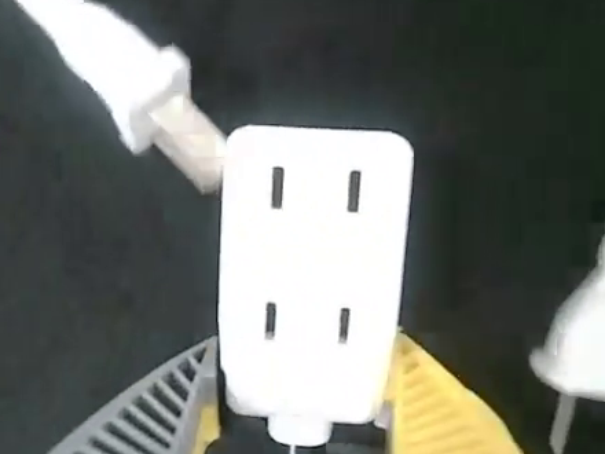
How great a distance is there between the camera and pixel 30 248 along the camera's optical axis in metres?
0.118

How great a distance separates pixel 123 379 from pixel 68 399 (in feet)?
0.042

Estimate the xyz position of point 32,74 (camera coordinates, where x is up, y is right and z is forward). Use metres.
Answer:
(0.027, -0.048, 0.110)

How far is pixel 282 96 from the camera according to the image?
0.111 meters

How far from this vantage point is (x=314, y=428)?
0.370 ft

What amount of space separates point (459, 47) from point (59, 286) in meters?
0.085

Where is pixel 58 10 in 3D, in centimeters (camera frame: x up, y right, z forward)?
(3.6, -4.1, 10.4)

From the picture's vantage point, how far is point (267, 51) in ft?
0.357

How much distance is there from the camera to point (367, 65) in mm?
109

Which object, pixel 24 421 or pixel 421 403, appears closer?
pixel 421 403

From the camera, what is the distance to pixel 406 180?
10.2 cm

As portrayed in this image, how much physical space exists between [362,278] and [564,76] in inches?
1.90

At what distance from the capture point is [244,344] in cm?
10.9

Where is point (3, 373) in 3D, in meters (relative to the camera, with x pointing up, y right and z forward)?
(-0.030, -0.061, 0.124)

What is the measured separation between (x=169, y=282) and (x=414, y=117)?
0.055m

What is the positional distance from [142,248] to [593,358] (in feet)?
0.281

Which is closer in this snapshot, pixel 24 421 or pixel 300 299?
pixel 300 299

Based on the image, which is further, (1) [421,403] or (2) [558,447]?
(2) [558,447]

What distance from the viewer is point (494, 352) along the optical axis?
12.3 centimetres

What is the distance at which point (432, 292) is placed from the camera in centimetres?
12.0

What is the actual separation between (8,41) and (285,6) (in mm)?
48
